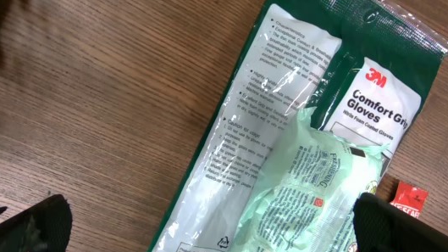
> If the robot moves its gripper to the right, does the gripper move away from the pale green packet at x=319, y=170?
No
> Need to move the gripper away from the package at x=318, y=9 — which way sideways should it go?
Left
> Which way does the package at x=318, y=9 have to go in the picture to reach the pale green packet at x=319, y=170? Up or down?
Down
